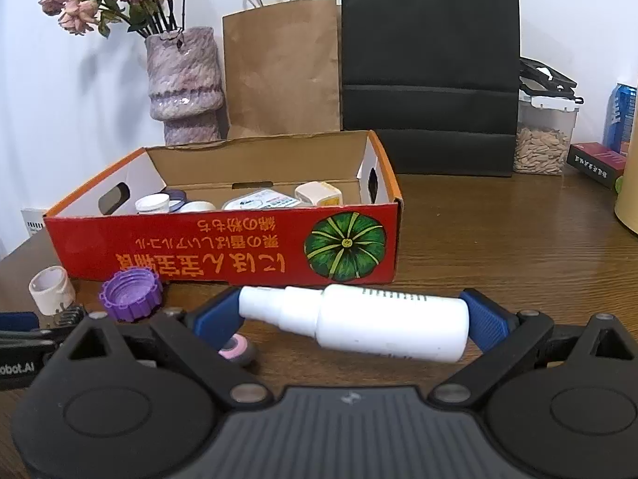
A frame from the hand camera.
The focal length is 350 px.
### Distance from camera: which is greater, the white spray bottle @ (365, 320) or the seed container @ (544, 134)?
the seed container

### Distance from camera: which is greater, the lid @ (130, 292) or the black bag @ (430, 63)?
the black bag

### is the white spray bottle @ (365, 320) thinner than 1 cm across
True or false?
false

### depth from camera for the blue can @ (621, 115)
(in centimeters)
about 47.8 cm

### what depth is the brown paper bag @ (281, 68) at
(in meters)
about 0.502 m

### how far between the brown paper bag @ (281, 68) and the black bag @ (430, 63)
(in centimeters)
about 22.7 cm

